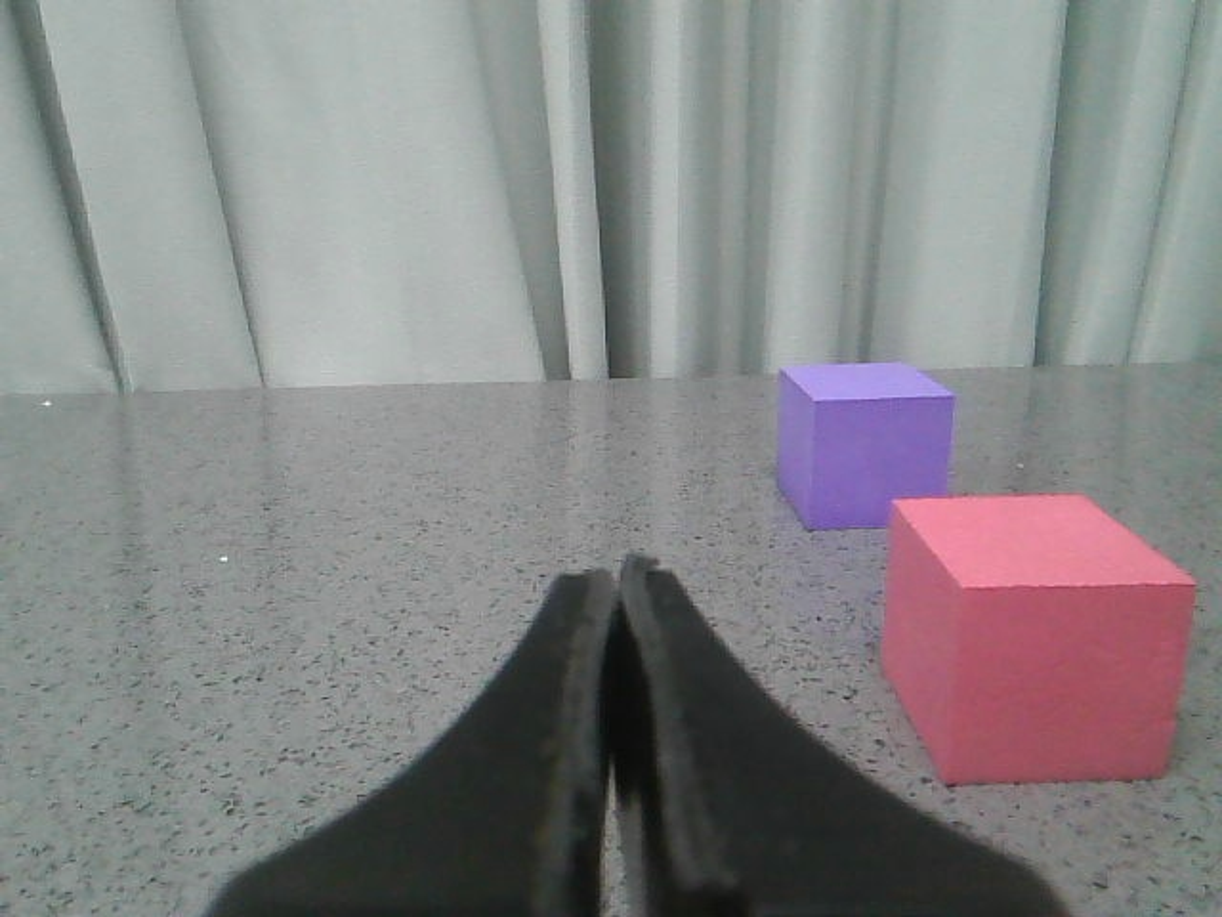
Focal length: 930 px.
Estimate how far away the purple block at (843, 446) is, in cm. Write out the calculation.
Real size ≈ 8.0 cm
Edges: (778, 446), (949, 446)
Apparent size = 949 − 778 = 171 px
Depth = focal length × real size / apparent size = 930 × 8.0 / 171 = 43.5 cm
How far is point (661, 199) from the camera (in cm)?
63.0
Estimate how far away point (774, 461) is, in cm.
49.8
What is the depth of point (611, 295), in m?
0.671
